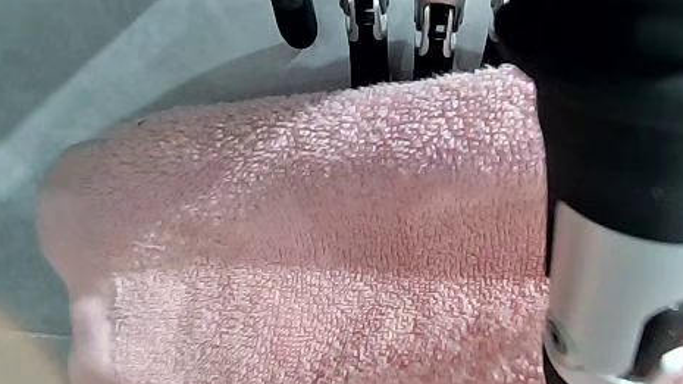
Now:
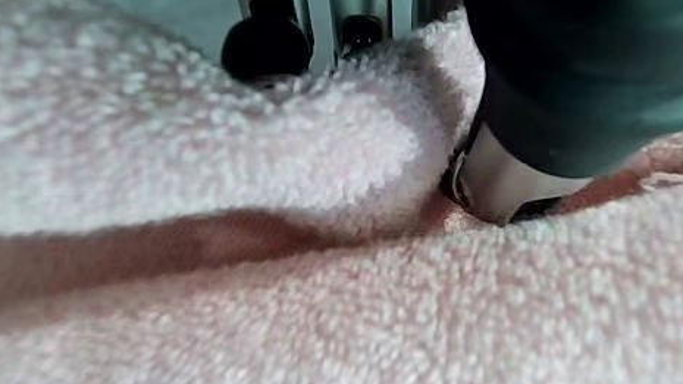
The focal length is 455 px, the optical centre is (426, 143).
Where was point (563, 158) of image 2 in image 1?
on the gripper
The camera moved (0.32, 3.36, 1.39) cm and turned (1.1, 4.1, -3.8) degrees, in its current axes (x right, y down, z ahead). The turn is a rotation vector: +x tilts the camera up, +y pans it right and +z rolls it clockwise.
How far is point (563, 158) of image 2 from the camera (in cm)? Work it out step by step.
Same point in image 1: it moves with the camera, so can't triangulate
Depth ≈ 8.4 cm
